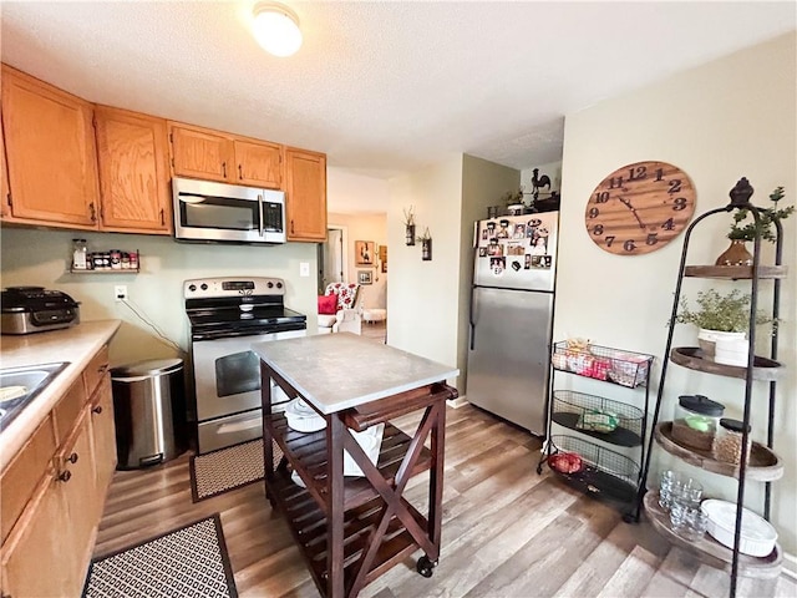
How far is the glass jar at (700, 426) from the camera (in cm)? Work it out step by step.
Opposite edges: (705, 396), (688, 447)
Actual span ≈ 24.8 cm
Span in the image = sqrt((705 - 688)^2 + (447 - 396)^2) = 54 px
Focal length ≈ 340 px
Depth = focal length * actual span / span in the image = 340 * 24.8 / 54 = 156.1 cm
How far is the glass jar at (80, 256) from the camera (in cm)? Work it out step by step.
Opposite edges: (80, 238), (79, 270)
Actual span ≈ 21.5 cm
Span in the image = sqrt((80 - 79)^2 + (270 - 238)^2) = 32 px
Depth = focal length * actual span / span in the image = 340 * 21.5 / 32 = 228.4 cm
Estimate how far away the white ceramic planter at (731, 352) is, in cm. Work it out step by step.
Opposite edges: (714, 352), (748, 352)
Actual span ≈ 14.5 cm
Span in the image = 748 - 714 = 34 px
Depth = focal length * actual span / span in the image = 340 * 14.5 / 34 = 145.0 cm
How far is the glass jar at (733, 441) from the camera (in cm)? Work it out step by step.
Opposite edges: (731, 418), (731, 464)
Actual span ≈ 20.3 cm
Span in the image = 464 - 418 = 46 px
Depth = focal length * actual span / span in the image = 340 * 20.3 / 46 = 150.0 cm
